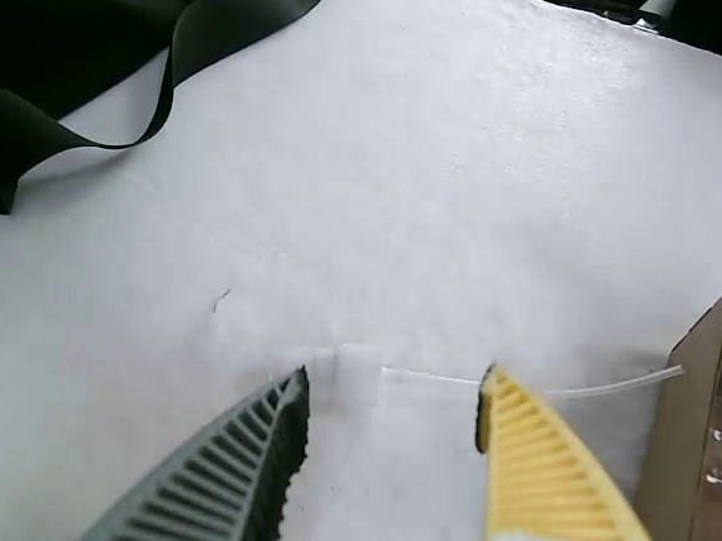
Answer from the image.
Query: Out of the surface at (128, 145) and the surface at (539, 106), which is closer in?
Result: the surface at (128, 145)
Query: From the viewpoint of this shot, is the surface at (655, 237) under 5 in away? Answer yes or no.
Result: no
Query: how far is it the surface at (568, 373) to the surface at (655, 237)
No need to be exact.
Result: 3 in
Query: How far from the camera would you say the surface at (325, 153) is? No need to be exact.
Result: 11 in
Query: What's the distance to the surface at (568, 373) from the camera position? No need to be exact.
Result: 9 in
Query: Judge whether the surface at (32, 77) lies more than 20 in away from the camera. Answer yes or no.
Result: no
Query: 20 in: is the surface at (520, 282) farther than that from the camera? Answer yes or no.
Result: no
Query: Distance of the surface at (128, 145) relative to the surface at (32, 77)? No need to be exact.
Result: 3 in
